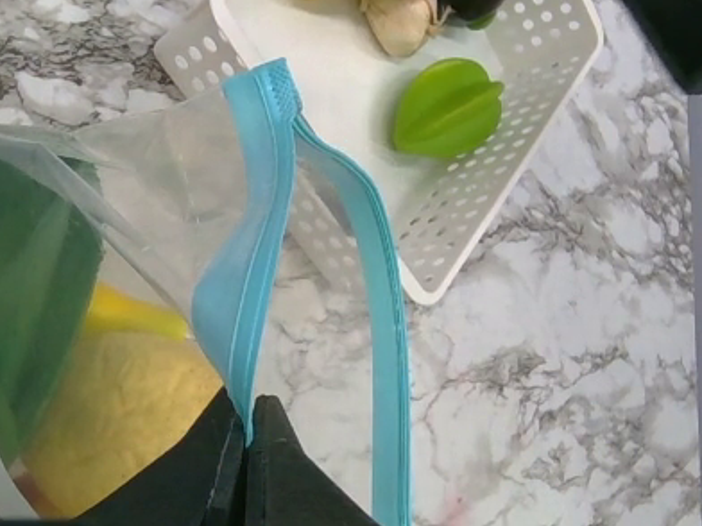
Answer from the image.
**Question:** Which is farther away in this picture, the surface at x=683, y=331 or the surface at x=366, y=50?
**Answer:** The surface at x=683, y=331

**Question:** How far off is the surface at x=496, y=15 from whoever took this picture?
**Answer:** Roughly 58.0 cm

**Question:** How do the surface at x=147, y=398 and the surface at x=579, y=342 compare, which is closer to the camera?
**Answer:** The surface at x=147, y=398

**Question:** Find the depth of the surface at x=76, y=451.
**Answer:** Roughly 20.1 cm

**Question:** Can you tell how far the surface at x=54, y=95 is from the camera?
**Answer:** Roughly 35.4 cm

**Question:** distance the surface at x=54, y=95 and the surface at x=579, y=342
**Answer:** Roughly 50.3 cm

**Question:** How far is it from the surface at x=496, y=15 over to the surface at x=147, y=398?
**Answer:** Roughly 47.1 cm

